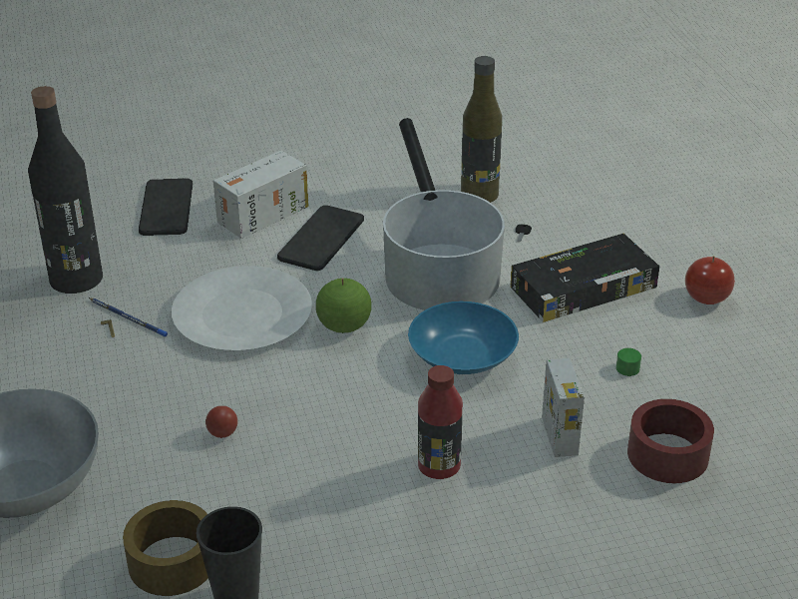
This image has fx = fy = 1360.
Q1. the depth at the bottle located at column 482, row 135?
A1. 2.04 meters

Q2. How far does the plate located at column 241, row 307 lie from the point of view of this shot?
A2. 1.89 meters

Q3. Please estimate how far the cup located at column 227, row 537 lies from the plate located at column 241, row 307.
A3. 0.50 meters

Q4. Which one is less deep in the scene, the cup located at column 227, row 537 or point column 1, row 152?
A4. the cup located at column 227, row 537

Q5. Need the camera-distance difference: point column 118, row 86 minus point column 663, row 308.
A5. 0.53 meters

